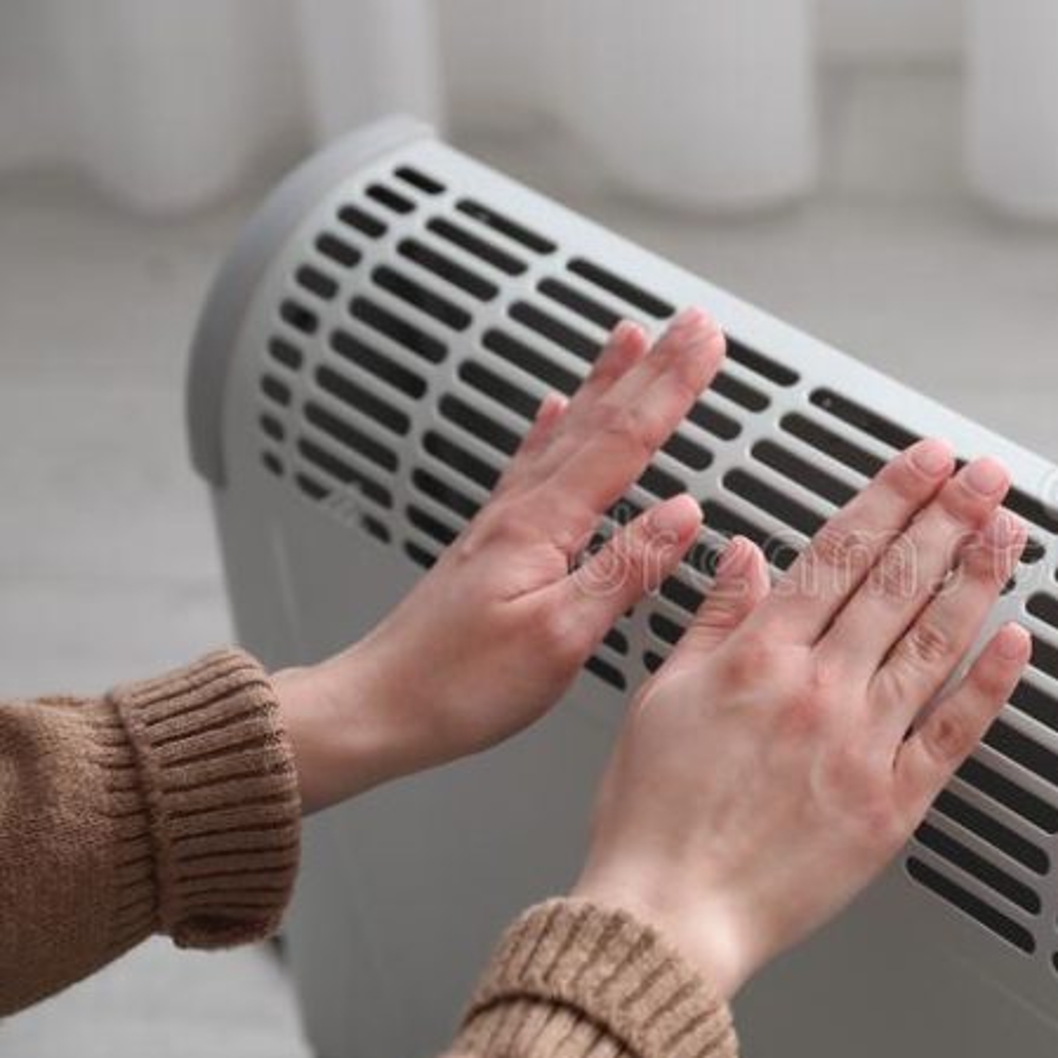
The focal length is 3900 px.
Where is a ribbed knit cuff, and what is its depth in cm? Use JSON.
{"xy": [203, 802], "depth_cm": 113.0}
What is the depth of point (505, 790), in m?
1.238
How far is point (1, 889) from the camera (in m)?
1.107
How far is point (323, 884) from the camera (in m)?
1.361
